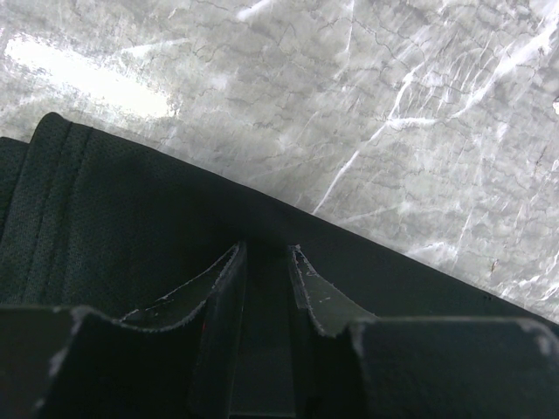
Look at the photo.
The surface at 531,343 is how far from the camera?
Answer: approx. 3 cm
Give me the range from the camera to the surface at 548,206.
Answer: approx. 22 cm
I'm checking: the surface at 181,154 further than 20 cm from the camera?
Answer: no
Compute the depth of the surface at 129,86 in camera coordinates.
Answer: approx. 13 cm
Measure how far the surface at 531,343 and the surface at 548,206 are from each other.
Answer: approx. 24 cm
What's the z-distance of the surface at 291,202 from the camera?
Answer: approx. 16 cm
